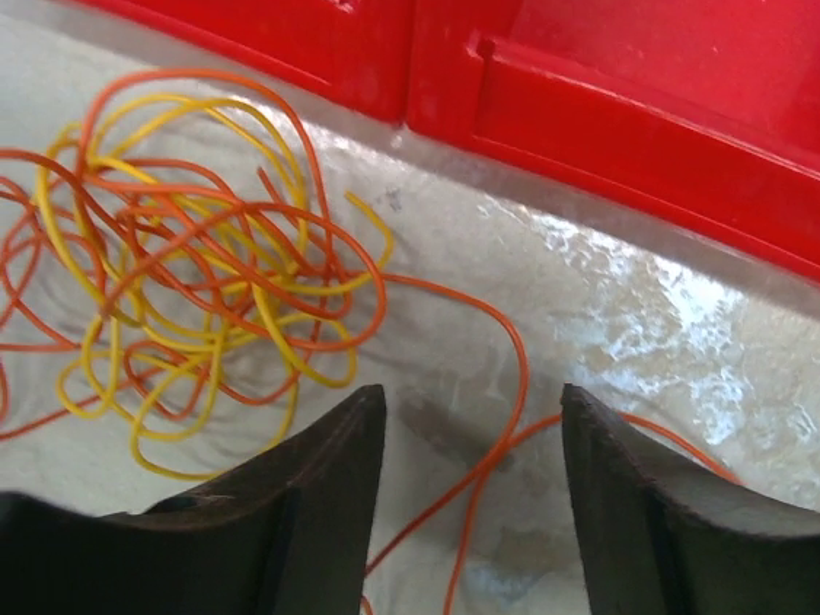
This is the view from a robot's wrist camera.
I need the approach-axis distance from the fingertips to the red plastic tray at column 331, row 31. Approx. 3.9 centimeters.
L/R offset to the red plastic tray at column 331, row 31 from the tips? Left: 2.9 centimeters.
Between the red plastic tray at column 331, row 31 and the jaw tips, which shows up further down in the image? The jaw tips.
